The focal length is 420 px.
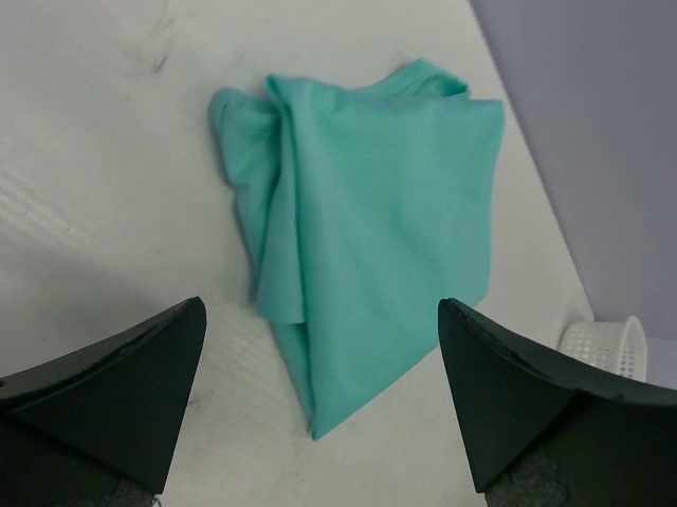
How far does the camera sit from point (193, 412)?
0.721 feet

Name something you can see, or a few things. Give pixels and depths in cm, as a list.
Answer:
- teal t-shirt (369, 233): 27.7 cm

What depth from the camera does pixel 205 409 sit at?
0.739 feet

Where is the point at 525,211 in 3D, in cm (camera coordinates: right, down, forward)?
(23.6, -5.8, 51.7)

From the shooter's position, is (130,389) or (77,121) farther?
(77,121)

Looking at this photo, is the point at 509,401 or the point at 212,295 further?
the point at 212,295

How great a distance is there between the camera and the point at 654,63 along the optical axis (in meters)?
0.371

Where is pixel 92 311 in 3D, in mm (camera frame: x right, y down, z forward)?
(-108, 23, 183)

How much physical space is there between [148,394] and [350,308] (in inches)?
6.80

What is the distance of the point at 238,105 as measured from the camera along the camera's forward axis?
0.215m

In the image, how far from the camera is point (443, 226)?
0.333 metres

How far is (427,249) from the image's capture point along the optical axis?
12.69 inches

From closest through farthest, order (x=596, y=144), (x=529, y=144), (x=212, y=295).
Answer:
(x=212, y=295), (x=596, y=144), (x=529, y=144)

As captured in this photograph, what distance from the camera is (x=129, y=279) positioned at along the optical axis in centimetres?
19.2

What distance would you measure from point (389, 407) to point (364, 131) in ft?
0.727

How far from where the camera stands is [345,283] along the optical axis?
264 mm

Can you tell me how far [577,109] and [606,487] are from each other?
48.0cm

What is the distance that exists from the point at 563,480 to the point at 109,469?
0.290 feet
